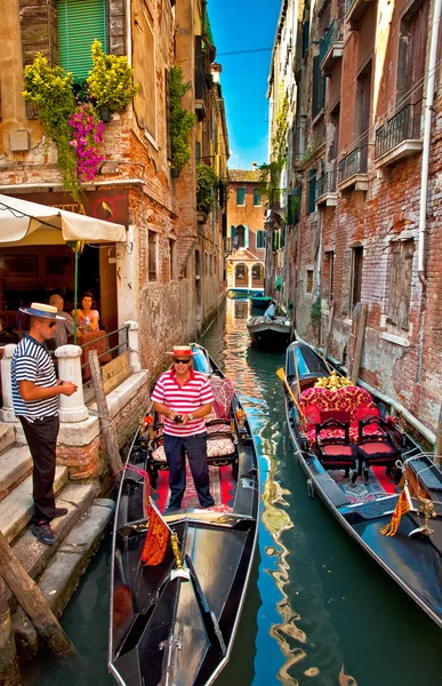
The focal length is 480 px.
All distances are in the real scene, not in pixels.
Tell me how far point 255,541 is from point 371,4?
773cm

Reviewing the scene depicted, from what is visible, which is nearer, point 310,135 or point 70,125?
point 70,125

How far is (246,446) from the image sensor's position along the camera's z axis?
4703 mm

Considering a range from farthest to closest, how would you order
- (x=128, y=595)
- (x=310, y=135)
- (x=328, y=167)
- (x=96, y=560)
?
(x=310, y=135)
(x=328, y=167)
(x=96, y=560)
(x=128, y=595)

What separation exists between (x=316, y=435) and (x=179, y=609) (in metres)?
2.50

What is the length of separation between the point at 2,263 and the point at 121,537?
23.0ft

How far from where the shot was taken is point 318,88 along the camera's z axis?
441 inches

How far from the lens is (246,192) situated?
39000mm

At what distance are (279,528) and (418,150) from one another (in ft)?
13.9

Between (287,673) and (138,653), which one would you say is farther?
(287,673)

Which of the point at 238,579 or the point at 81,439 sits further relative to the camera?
the point at 81,439

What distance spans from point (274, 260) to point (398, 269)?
19.7 m

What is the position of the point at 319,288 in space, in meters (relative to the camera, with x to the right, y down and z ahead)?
(2.26, -1.25, 10.97)

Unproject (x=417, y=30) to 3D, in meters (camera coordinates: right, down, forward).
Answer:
(2.37, -3.78, 5.77)

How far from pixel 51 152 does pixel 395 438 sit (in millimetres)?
5390

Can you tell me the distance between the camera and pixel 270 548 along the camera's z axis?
4199 millimetres

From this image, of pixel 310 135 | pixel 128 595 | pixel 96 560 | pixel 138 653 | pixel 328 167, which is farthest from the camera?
pixel 310 135

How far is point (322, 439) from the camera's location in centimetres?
478

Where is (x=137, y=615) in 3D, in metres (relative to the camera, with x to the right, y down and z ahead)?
(-0.44, 1.45, 2.54)

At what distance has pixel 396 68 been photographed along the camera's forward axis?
6.09 metres

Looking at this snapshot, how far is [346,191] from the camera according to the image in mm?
8430

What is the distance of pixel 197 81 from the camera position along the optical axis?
36.1 ft

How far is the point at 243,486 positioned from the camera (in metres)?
3.88
